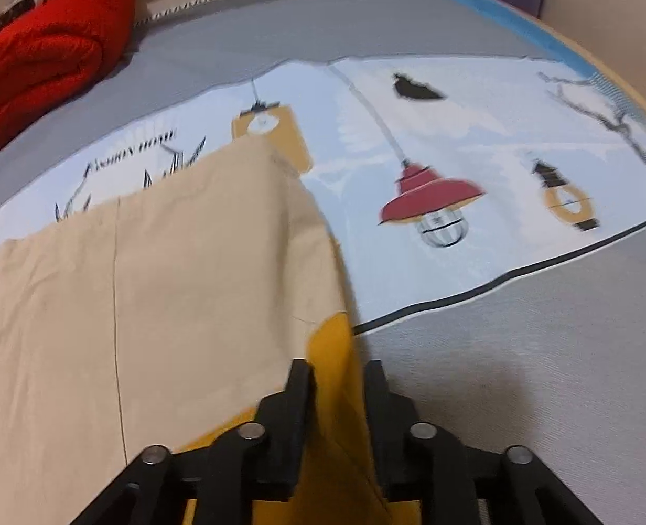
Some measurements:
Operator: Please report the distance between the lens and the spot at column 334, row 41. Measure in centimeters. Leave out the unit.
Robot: 38.9
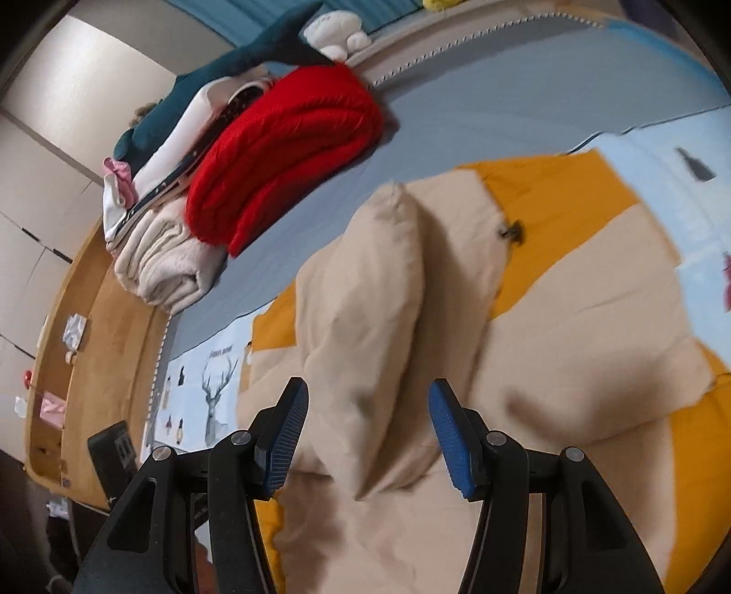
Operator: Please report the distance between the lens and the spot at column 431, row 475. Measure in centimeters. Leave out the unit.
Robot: 20.2
